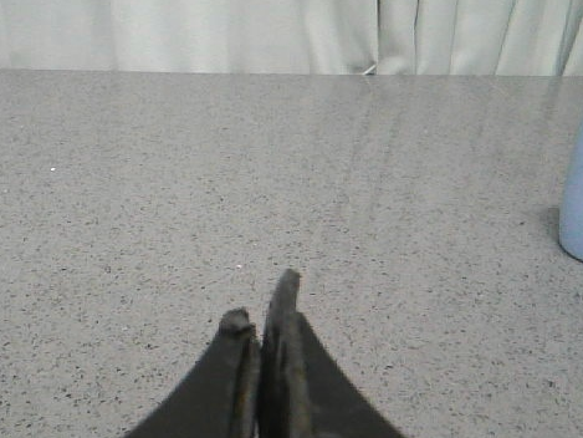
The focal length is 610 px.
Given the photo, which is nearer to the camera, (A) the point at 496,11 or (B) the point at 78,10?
(B) the point at 78,10

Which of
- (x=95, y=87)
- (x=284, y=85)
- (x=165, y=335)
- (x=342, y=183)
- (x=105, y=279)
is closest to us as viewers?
(x=165, y=335)

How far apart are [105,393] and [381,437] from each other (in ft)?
0.881

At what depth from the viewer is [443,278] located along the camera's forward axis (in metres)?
0.430

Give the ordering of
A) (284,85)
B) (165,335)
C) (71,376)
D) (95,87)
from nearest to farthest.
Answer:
(71,376) < (165,335) < (95,87) < (284,85)

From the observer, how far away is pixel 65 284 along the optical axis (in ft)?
1.282

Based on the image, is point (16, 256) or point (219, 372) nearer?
point (219, 372)

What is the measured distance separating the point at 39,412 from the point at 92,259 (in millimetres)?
133

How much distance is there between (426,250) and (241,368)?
0.377 m

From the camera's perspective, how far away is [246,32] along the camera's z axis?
2.553 ft

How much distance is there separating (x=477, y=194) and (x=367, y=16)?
1.134 feet

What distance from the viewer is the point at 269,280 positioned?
1.347 ft

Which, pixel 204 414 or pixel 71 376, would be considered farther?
pixel 71 376

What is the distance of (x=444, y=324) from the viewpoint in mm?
386

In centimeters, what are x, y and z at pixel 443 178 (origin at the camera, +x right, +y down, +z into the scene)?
(14.0, -3.7, 56.9)

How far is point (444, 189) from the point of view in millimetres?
549

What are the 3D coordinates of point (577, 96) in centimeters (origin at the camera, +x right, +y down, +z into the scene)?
(37.2, -16.0, 81.4)

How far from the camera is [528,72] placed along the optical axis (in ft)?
2.924

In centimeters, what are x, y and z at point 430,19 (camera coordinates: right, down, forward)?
(18.4, -26.4, 81.5)

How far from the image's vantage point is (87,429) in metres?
0.295

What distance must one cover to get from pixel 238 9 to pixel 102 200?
37.9cm

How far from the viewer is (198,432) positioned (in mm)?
74

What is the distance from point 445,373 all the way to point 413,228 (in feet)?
0.522
